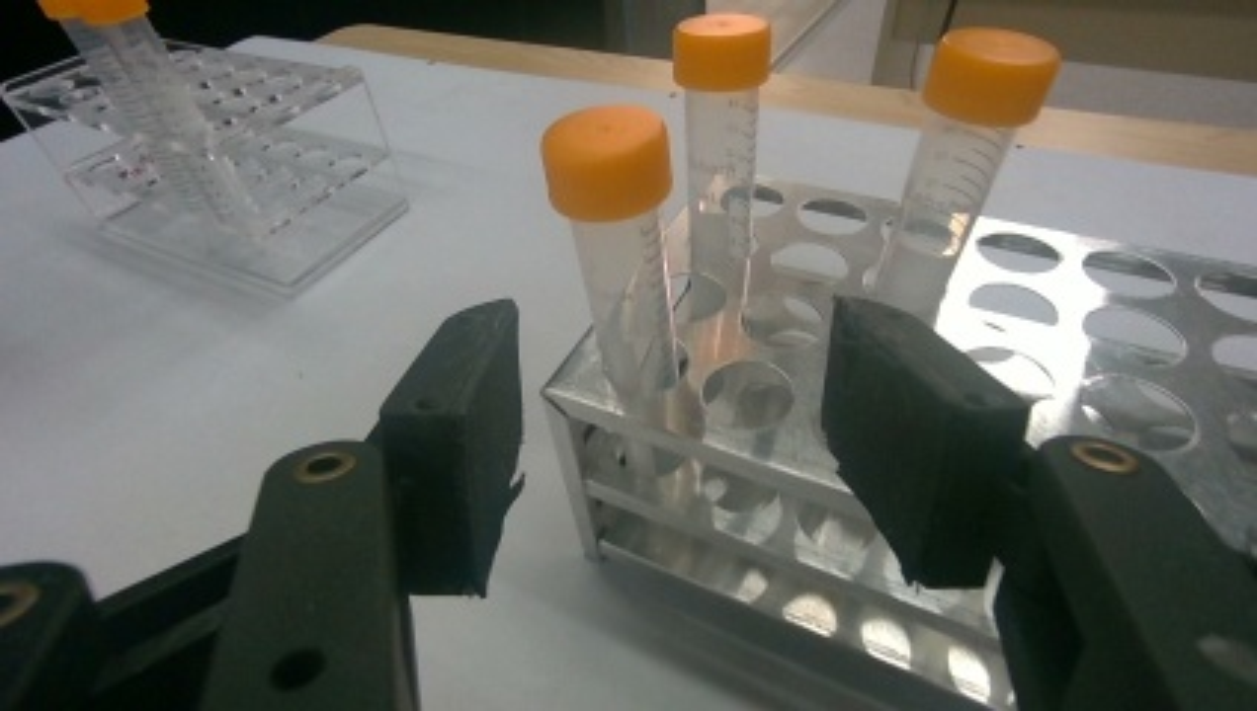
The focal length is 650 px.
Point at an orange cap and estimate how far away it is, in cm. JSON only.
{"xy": [991, 69], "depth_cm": 11.1}
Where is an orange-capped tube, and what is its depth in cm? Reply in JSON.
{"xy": [603, 143], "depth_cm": 10.1}
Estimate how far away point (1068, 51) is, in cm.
122.8
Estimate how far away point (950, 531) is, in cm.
7.8
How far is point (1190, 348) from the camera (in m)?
0.133
